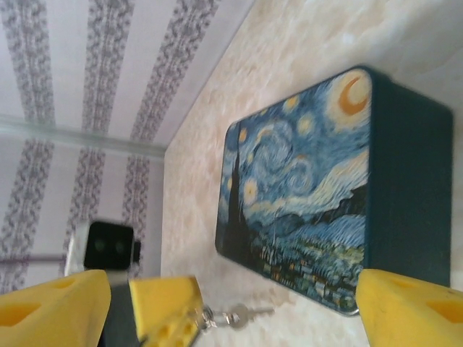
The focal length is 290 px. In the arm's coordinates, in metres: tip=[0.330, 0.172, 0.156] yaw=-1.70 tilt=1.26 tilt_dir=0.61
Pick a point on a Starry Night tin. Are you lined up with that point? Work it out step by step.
Starry Night tin: at (336, 186)
Spot straight below the gripper: right of the picture
Gap right in the picture: about -0.016 m
Gap up in the picture: about 0.047 m
Picture right, in the arm's axes = (cos(yaw), sin(yaw)) = (cos(-1.70), sin(-1.70)) = (-0.129, -0.992)
Picture up, in the arm's axes = (-sin(yaw), cos(yaw)) = (0.992, -0.129)
Move = gap right * picture right + gap up * picture up = -0.016 * (-0.129, -0.992) + 0.047 * (0.992, -0.129) = (0.049, 0.010) m
New position = tip + move = (0.330, 0.172) + (0.049, 0.010) = (0.379, 0.182) m
Length of the move = sqrt(0.049^2 + 0.010^2) = 0.050 m
Lined up (within 0.02 m)? 0.050 >= 0.02, so no
